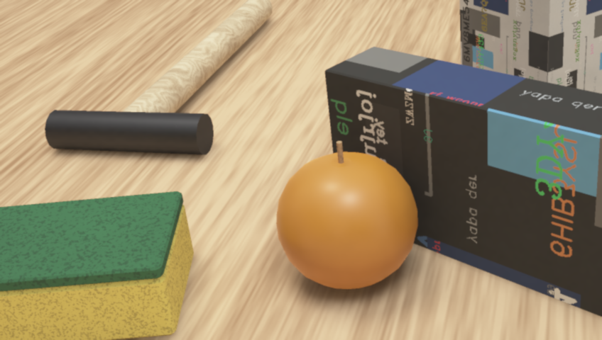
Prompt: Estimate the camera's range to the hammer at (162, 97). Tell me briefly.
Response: Roughly 58.0 cm.

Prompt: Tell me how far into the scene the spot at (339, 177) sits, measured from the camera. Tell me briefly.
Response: I'd say 37.1 cm.

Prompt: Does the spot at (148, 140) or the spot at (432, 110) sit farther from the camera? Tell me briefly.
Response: My answer is the spot at (148, 140).

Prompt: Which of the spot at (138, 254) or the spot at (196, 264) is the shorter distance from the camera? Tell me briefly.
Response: The spot at (138, 254).

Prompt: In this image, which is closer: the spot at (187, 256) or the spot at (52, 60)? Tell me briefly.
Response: The spot at (187, 256) is closer to the camera.

